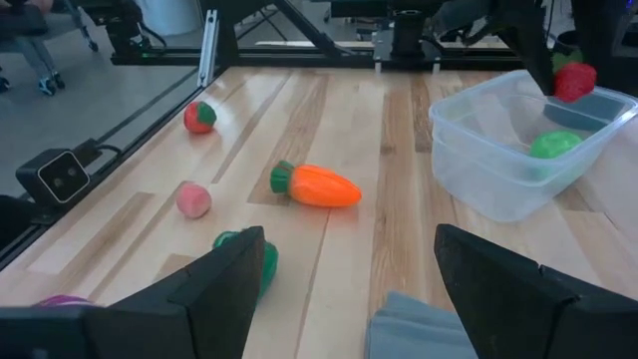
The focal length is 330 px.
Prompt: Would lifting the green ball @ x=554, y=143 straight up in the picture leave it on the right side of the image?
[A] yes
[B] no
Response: [A] yes

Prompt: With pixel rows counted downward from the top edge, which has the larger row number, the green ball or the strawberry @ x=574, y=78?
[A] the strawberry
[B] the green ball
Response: [B] the green ball

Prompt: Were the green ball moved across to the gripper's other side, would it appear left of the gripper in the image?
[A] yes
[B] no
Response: [A] yes

